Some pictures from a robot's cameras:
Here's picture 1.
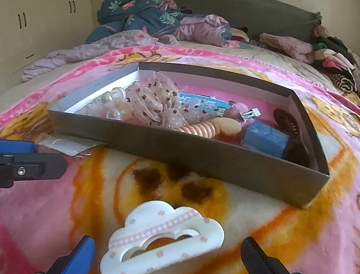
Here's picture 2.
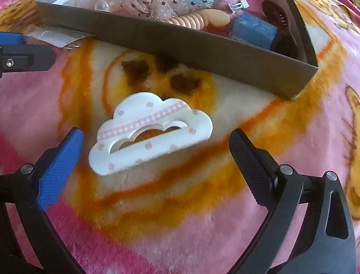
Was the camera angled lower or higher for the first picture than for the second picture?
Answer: Higher.
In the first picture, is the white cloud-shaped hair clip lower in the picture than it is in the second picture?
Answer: Yes.
